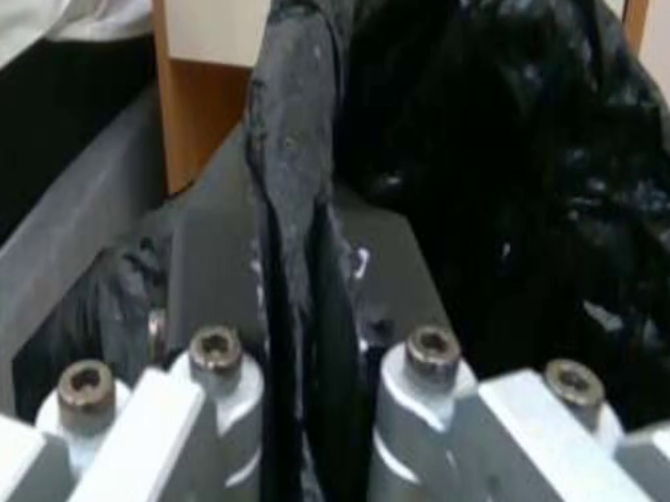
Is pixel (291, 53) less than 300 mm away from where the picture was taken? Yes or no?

yes

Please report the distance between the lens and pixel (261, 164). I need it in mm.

Looks like 129 mm.

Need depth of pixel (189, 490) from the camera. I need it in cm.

The depth is 8.1 cm.

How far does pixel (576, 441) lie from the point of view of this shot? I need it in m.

Its depth is about 0.082 m.

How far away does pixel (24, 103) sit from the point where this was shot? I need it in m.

It's about 0.525 m away.

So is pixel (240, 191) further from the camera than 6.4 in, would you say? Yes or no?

no

